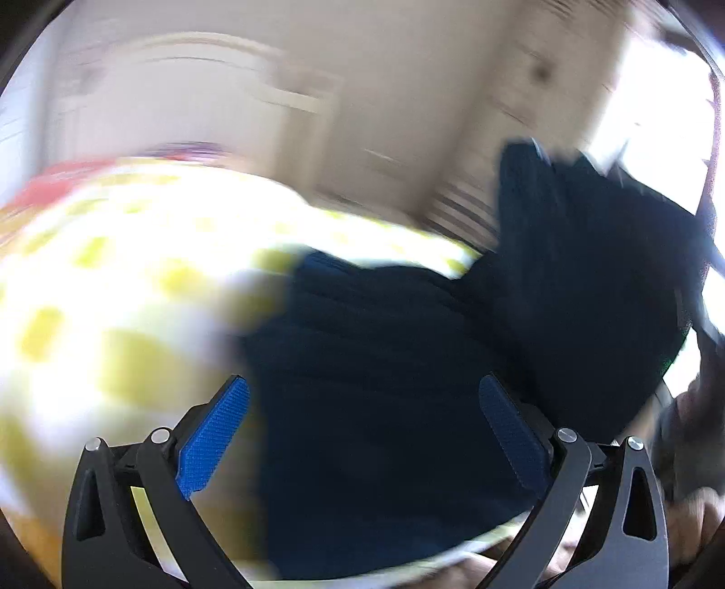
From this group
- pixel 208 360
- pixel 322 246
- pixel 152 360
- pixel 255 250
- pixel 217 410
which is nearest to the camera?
pixel 217 410

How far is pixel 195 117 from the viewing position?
83.2 cm

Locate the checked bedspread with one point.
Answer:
[113, 317]

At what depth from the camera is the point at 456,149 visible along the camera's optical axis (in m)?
1.17

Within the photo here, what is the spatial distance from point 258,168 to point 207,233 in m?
0.89

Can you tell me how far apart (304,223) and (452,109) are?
3.507 feet

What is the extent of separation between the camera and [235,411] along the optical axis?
97 millimetres

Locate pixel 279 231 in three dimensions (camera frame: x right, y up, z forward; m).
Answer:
(-0.138, 0.112, 0.435)

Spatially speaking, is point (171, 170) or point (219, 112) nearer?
point (171, 170)

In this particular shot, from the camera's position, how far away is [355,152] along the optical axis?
3.656 ft

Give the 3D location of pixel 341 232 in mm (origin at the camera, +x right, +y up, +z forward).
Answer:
(-40, 125, 504)

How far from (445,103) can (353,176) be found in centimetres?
57.2

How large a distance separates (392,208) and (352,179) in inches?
9.54

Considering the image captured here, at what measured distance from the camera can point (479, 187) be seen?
1.02 meters

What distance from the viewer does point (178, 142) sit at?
34.25 inches

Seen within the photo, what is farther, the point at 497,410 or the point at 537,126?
the point at 537,126

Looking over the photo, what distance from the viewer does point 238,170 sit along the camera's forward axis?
0.87 meters

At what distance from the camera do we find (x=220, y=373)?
0.624ft
